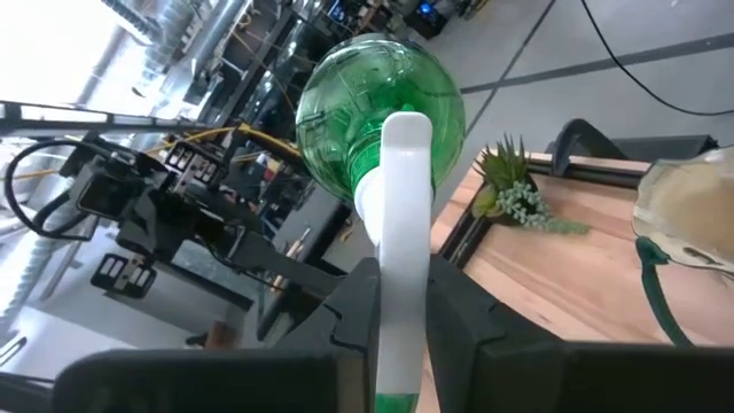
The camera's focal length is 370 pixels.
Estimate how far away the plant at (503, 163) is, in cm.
57.7
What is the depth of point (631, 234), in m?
0.449
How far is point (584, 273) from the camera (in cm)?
47.5
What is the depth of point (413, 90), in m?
0.165
